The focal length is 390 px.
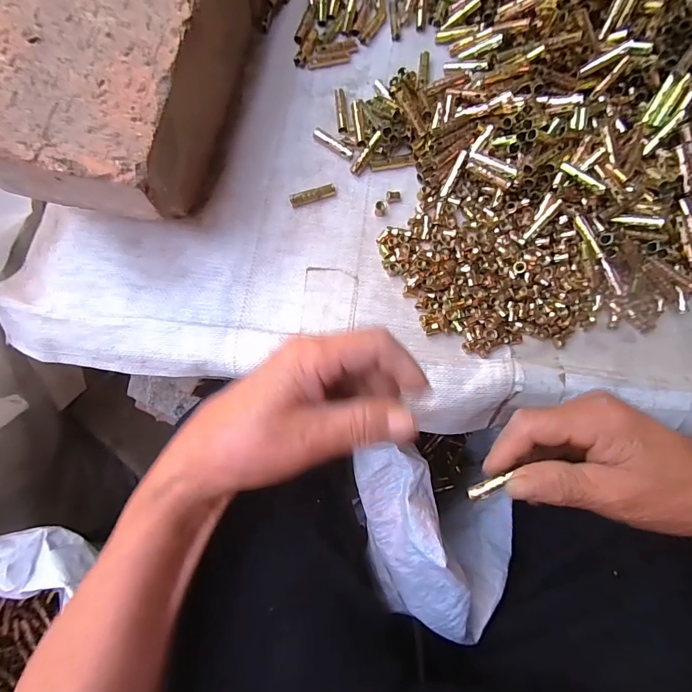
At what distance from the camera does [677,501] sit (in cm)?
19.8

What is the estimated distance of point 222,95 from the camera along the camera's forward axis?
332mm

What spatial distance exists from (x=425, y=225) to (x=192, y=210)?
0.641 ft

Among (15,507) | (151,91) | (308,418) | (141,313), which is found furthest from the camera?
(15,507)

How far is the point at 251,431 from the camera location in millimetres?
188

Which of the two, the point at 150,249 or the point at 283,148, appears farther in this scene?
the point at 283,148

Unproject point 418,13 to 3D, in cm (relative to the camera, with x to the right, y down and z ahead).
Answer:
(6.9, -31.7, 37.6)

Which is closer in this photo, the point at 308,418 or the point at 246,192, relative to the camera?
the point at 308,418

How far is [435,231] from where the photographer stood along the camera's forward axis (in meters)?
0.335

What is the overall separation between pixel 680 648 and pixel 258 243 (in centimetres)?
46.8

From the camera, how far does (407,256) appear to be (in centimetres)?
32.1

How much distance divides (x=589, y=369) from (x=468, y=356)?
94 millimetres

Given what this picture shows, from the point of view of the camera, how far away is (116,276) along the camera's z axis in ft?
1.016

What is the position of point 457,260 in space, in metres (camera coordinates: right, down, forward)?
(0.091, -0.070, 0.321)

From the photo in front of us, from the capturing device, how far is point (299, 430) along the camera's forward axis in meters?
0.190

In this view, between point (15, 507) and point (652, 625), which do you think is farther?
point (15, 507)

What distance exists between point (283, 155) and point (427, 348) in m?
0.212

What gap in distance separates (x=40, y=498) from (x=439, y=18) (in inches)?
28.30

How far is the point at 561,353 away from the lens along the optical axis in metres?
0.325

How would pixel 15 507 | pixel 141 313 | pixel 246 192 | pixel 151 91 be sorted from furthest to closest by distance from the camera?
pixel 15 507, pixel 246 192, pixel 141 313, pixel 151 91

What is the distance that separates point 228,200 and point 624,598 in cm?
47.4

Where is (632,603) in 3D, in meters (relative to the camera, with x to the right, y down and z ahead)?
(0.239, 0.216, 0.330)

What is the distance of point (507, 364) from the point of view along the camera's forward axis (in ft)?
1.020
